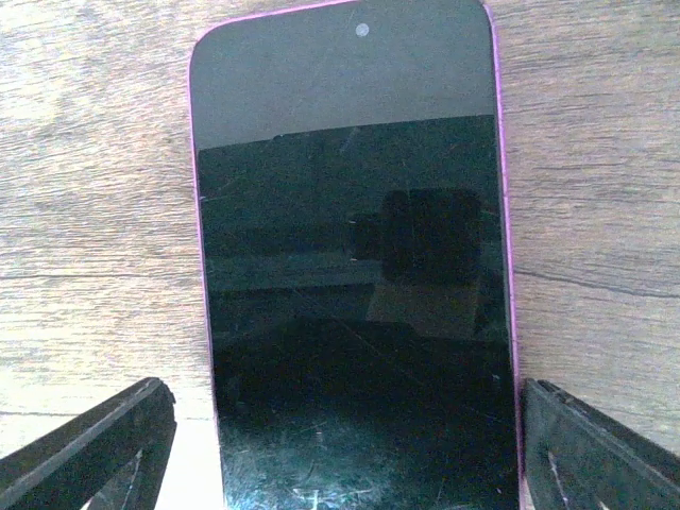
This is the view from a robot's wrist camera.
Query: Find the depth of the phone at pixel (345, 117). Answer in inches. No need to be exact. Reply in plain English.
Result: The picture puts the phone at a depth of 4 inches.
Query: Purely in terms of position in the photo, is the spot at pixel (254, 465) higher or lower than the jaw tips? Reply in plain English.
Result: In the photo, the spot at pixel (254, 465) appears lower than the jaw tips.
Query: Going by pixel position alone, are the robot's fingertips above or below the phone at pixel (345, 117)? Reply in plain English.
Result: In the picture, the robot's fingertips are below the phone at pixel (345, 117).
